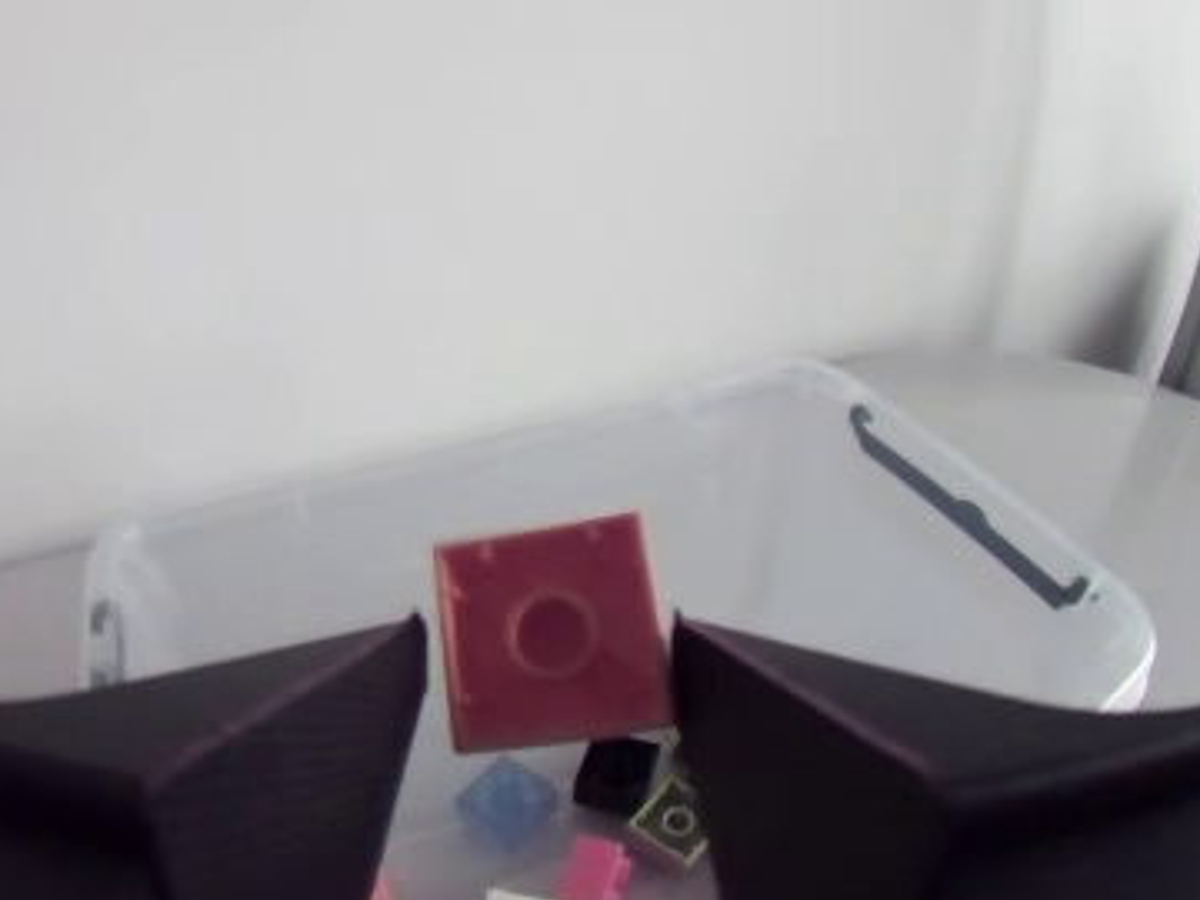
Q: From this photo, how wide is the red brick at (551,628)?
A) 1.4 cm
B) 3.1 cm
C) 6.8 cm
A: B
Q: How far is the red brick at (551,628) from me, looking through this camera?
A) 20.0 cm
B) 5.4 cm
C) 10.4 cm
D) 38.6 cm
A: C
